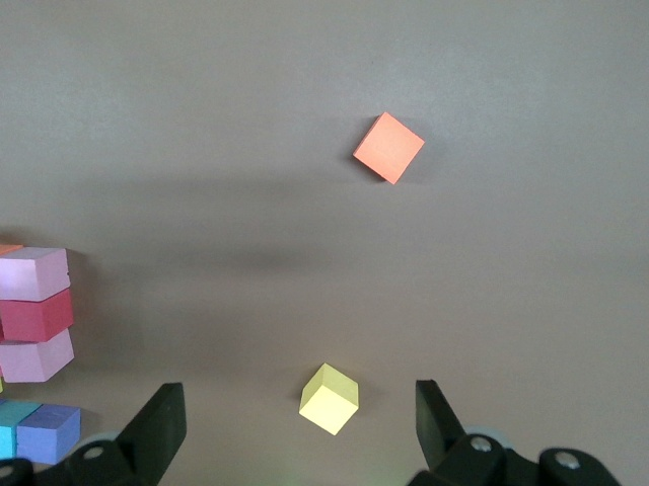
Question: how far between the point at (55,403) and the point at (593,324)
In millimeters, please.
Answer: Estimated: 858 millimeters.

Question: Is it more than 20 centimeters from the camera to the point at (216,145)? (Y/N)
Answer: Y

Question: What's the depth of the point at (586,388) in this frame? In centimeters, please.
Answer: I'd say 59.5 centimeters.

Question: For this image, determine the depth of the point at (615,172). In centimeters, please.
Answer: Looks like 51.3 centimeters.

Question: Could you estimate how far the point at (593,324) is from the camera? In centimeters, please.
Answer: Roughly 56.8 centimeters from the viewpoint.

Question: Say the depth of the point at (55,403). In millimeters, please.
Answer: 646 millimeters from the camera.

